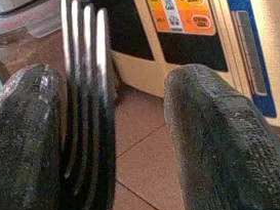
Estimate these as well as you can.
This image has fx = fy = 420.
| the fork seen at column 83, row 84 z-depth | 9.4 cm |
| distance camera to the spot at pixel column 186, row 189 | 9.1 cm |
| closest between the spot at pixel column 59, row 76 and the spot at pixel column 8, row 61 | the spot at pixel column 59, row 76 |
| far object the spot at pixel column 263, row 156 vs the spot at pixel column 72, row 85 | the spot at pixel column 72, row 85 |
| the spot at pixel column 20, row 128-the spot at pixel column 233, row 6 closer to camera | the spot at pixel column 20, row 128 |
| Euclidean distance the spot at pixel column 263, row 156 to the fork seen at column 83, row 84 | 4.4 cm |
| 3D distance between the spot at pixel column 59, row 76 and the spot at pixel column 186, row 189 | 3.8 cm |
